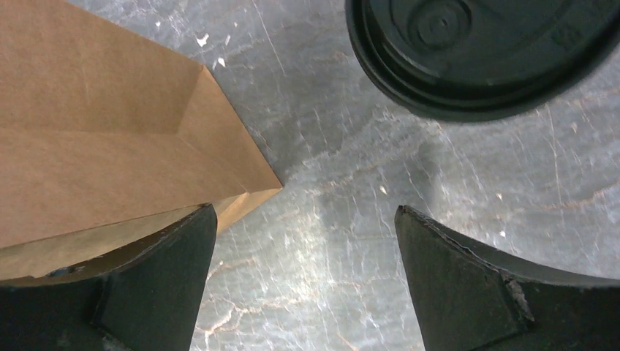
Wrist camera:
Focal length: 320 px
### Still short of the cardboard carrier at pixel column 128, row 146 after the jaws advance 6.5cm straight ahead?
no

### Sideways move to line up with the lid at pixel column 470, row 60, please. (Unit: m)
0.050 to the right

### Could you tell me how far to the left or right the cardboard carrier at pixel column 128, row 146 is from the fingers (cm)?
8.9 to the left

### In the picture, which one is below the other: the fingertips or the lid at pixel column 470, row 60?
the fingertips

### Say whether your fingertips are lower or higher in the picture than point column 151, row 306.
higher

